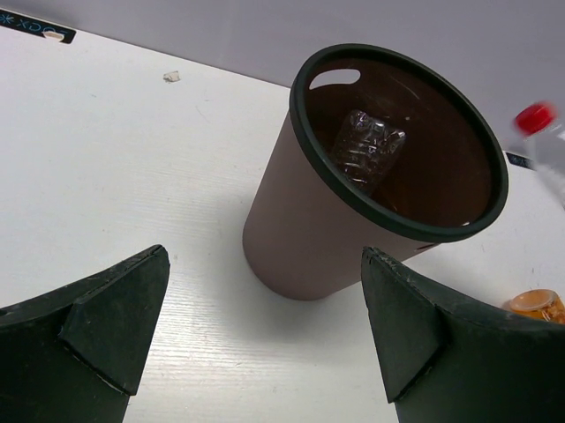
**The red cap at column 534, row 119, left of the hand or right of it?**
Right

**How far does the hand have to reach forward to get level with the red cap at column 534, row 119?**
8.0 inches

